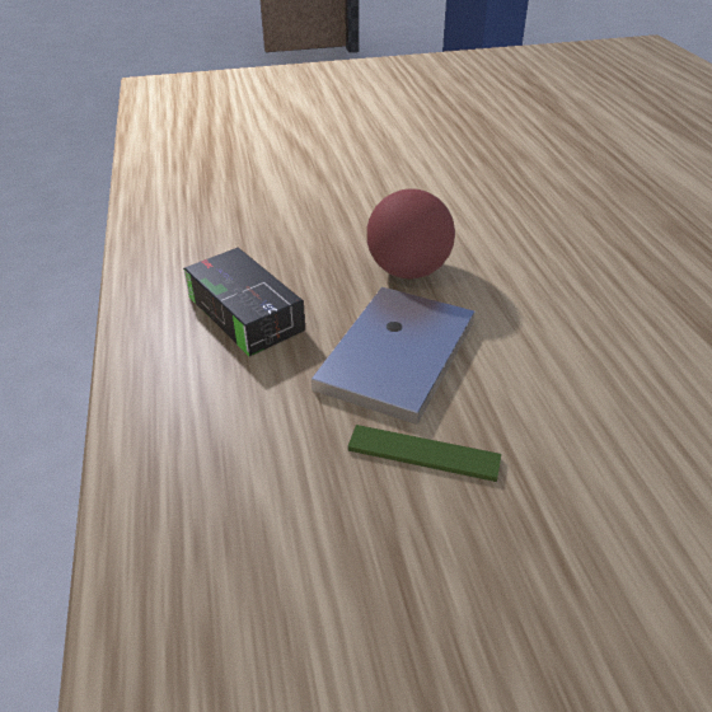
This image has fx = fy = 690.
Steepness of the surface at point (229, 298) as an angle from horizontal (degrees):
1 deg
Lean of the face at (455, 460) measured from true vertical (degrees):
89 deg
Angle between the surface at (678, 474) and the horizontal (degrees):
0 deg
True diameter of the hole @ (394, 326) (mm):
10 millimeters
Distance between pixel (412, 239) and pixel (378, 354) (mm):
79 millimeters
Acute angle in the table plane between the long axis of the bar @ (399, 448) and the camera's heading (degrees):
74 deg
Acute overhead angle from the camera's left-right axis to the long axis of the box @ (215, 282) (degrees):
52 deg
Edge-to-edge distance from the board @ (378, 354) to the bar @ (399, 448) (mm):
11 millimeters
